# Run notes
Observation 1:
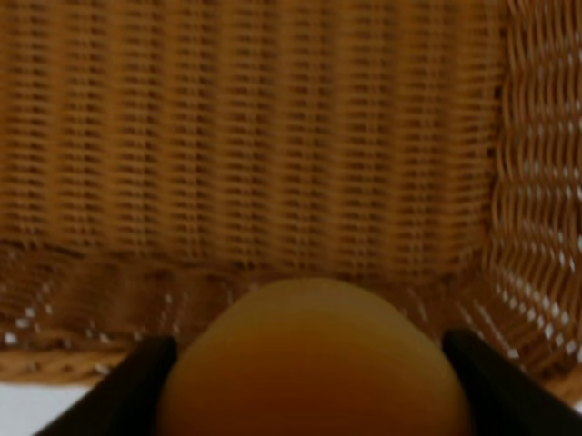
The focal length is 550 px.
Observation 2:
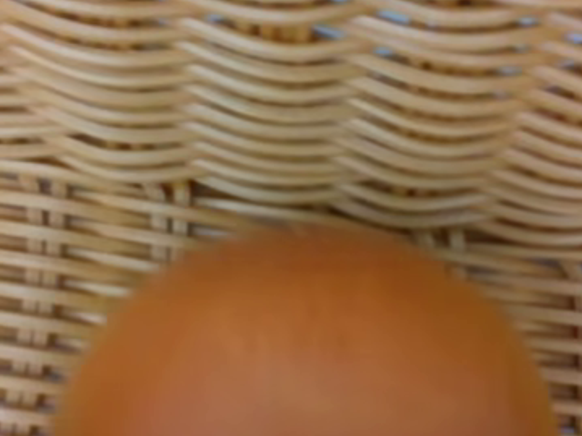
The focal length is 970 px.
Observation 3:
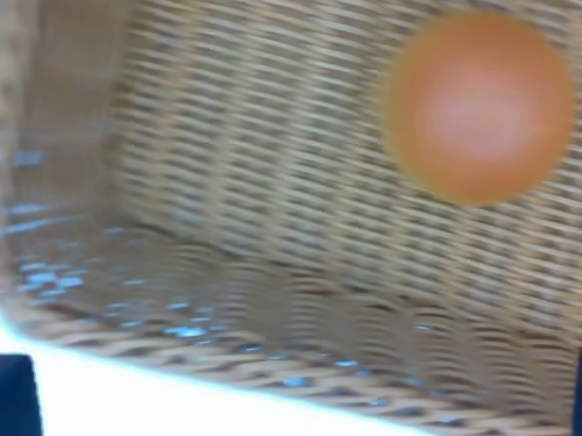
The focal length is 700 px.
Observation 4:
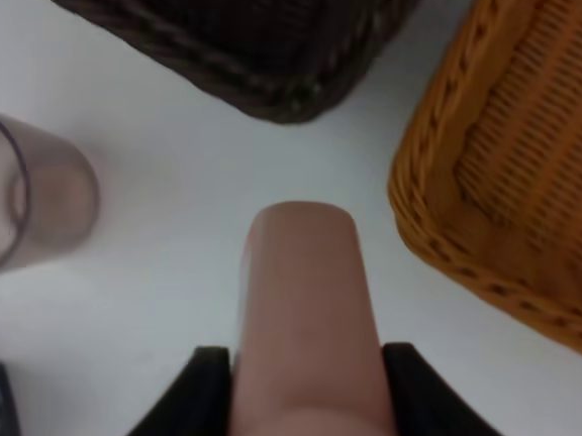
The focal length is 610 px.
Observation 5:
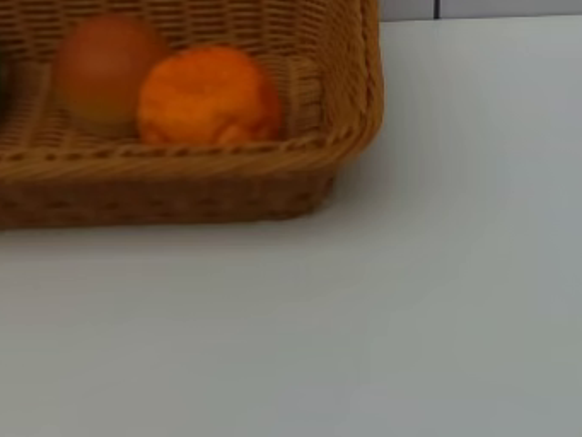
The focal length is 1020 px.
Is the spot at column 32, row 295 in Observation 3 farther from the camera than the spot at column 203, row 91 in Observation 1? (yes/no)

no

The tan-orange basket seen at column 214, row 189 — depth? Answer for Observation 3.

27.0 centimetres

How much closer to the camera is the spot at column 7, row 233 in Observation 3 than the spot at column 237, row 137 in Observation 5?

31.1 centimetres

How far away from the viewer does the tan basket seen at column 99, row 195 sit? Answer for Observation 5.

52.0 centimetres

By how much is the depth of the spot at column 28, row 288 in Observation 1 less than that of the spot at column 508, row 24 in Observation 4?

3.8 centimetres

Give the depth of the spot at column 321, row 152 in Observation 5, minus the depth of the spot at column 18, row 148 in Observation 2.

32.3 centimetres

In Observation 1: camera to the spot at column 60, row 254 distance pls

25.1 centimetres

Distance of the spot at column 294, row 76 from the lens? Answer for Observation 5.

63.2 centimetres

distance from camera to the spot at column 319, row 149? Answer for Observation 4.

32.6 centimetres

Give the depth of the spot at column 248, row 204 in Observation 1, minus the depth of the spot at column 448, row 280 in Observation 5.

-25.4 centimetres

